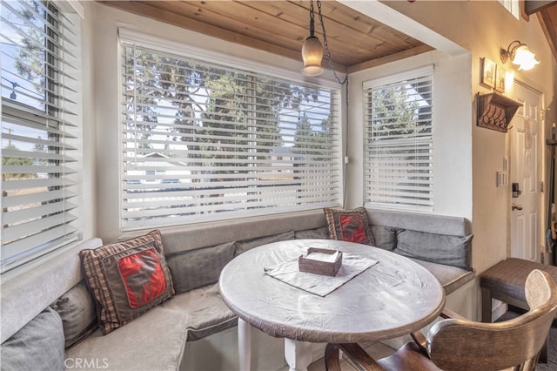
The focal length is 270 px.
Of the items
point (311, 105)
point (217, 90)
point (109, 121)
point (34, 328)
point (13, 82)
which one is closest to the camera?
point (34, 328)

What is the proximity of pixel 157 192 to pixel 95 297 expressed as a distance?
0.78 m

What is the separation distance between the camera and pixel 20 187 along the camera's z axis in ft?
3.82

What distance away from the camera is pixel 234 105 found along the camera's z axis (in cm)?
231

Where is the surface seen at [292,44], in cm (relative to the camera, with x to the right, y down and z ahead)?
(14, -132, 256)

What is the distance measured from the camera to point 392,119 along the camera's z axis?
2.75 m

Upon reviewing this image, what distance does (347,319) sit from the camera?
0.89 m

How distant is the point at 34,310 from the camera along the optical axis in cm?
102

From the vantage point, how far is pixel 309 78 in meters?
2.76

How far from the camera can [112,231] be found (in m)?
1.78

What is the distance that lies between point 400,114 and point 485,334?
2430 mm

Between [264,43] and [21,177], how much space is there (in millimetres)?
2040

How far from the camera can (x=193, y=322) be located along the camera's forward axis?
142cm

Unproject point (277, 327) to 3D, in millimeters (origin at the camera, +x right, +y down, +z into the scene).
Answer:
(-4, 453, 865)

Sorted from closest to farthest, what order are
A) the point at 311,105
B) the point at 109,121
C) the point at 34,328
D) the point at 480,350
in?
the point at 480,350 < the point at 34,328 < the point at 109,121 < the point at 311,105

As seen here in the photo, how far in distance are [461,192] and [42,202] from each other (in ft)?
9.27

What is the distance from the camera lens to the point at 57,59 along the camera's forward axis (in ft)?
4.80

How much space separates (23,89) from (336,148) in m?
2.55

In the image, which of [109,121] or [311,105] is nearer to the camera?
[109,121]

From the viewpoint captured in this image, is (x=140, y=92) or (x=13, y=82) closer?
(x=13, y=82)

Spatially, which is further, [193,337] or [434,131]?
[434,131]

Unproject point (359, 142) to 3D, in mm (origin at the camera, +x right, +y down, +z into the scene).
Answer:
(882, -472, 2980)

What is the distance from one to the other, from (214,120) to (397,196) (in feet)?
6.21
